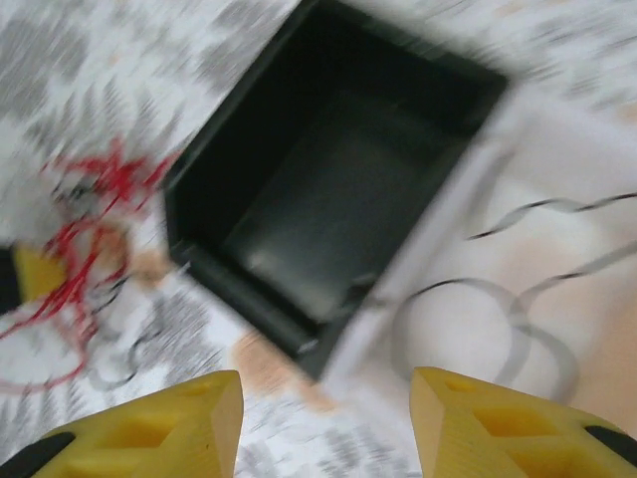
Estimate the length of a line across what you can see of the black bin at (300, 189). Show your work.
True span ≈ 17.4 cm
Edge pixels: (226, 302), (400, 32)
Span in pixels = √((400 - 226)² + (302 - 32)²) = 321 px
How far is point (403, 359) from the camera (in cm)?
23.0
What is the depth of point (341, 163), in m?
0.264
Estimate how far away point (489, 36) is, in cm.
26.7
